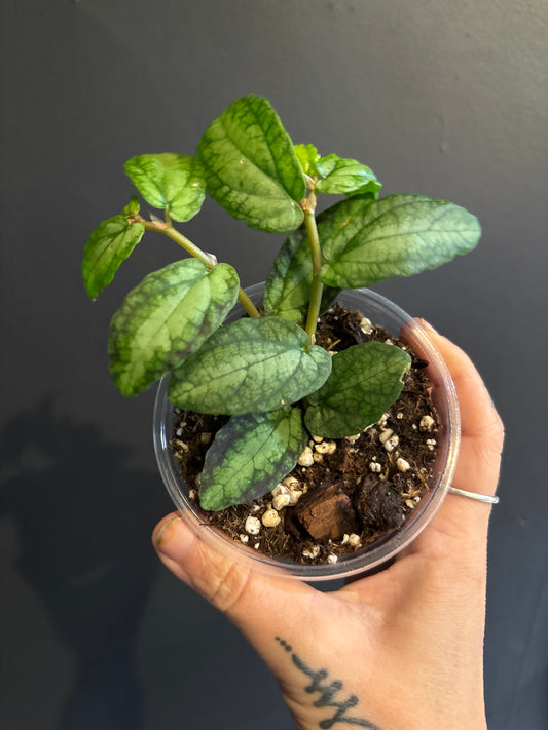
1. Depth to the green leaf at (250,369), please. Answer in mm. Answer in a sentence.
The depth of the green leaf at (250,369) is 226 mm.
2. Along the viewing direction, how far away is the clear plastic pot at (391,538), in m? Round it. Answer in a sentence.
The depth of the clear plastic pot at (391,538) is 0.27 m.
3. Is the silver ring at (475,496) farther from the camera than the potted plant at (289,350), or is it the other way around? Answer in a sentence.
Between the silver ring at (475,496) and the potted plant at (289,350), the more distant from the lens is the silver ring.
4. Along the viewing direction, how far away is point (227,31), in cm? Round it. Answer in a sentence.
The z-distance from the camera to point (227,31) is 39 cm.
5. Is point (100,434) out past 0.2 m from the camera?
Yes.
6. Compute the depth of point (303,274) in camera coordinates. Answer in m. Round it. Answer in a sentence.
From the viewpoint of this photo, point (303,274) is 0.26 m away.
